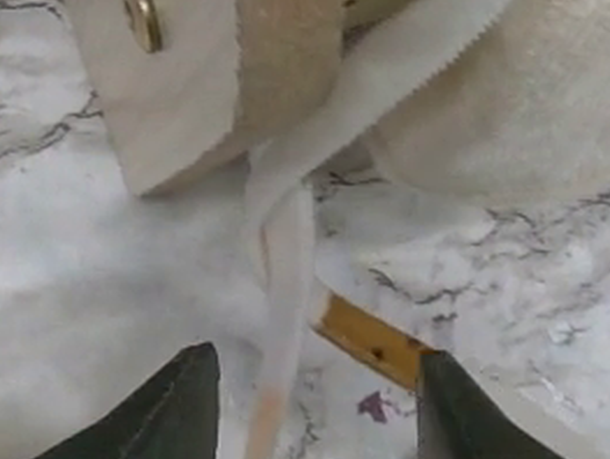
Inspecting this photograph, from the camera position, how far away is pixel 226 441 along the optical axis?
9.31 inches

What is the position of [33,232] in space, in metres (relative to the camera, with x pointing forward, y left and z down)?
(0.225, 0.066, 0.001)

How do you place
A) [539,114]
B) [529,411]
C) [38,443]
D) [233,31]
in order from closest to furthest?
[233,31]
[539,114]
[38,443]
[529,411]

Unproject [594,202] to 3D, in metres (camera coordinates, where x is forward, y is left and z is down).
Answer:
(0.269, -0.087, -0.008)

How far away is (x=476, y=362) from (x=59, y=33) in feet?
0.47

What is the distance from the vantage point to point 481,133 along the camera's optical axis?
16.5 centimetres

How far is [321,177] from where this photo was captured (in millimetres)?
247

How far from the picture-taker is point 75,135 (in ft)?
0.75

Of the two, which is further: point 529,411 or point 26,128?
point 529,411

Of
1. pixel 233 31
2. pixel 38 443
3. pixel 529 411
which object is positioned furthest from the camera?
pixel 529 411

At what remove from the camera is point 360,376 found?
0.25 metres

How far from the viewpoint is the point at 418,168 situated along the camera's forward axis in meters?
0.19

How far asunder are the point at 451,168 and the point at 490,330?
0.09 metres

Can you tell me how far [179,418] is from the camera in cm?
11.4

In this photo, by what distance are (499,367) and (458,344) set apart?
15 mm

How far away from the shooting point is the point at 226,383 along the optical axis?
0.24 meters

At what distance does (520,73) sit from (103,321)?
0.424 ft

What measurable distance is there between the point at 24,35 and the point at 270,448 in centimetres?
12.1

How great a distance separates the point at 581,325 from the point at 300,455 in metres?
0.09

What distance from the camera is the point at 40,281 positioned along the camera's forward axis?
8.86 inches

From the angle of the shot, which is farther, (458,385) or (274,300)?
(274,300)

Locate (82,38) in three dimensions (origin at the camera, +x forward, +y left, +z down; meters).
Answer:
(0.222, 0.053, -0.046)

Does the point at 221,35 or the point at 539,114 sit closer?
the point at 221,35
